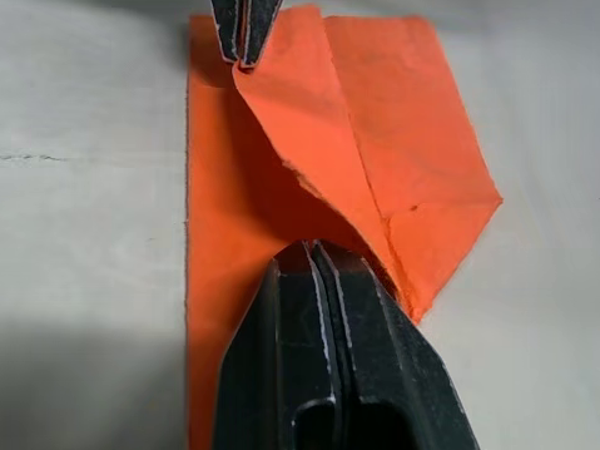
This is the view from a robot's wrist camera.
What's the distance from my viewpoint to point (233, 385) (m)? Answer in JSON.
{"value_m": 0.062}

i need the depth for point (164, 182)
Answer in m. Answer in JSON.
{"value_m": 0.107}

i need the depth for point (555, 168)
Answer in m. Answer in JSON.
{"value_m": 0.128}

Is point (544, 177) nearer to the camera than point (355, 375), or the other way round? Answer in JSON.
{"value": "point (355, 375)"}

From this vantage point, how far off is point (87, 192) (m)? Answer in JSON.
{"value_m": 0.103}

